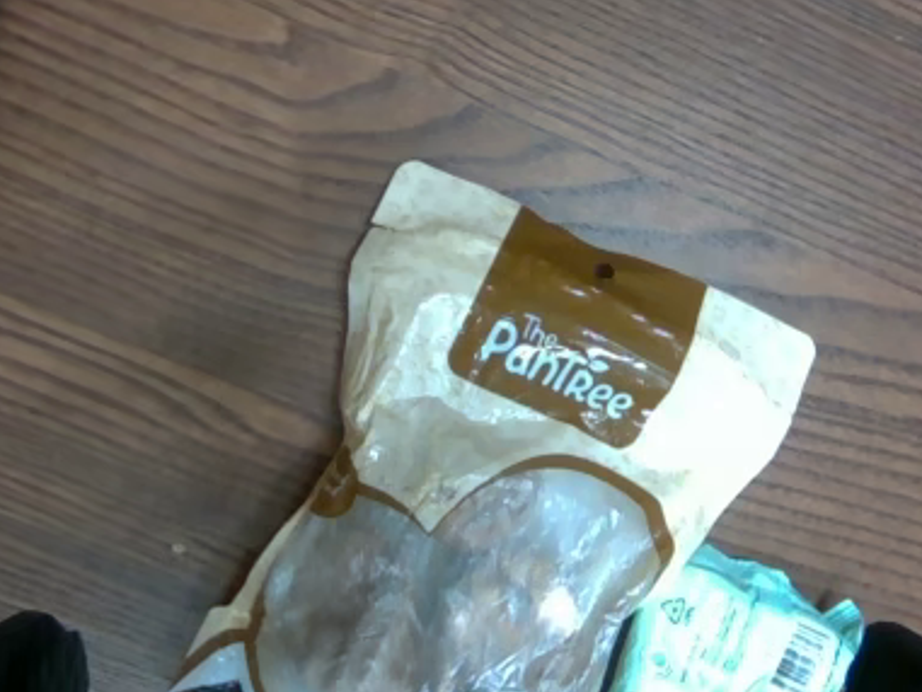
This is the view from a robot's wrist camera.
In the frame, the brown Pantree snack pouch at <567, 388> relative to the teal packet at <734, 661> is on the left.
In image terms, the vertical direction the brown Pantree snack pouch at <567, 388> must move to reach the teal packet at <734, 661> is down.
